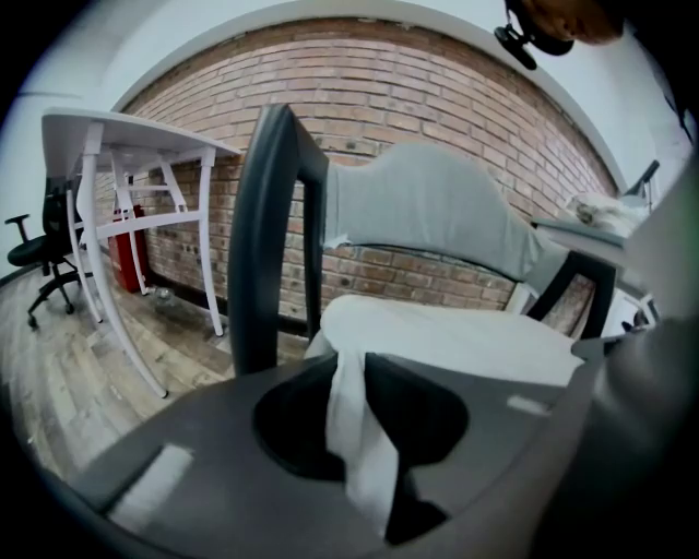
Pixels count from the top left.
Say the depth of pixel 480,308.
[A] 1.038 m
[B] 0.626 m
[B] 0.626 m
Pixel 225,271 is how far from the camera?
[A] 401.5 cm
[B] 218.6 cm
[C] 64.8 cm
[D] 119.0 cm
[C] 64.8 cm
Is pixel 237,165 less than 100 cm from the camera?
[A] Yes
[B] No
[A] Yes
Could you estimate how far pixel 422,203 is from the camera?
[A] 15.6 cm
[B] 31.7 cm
[B] 31.7 cm
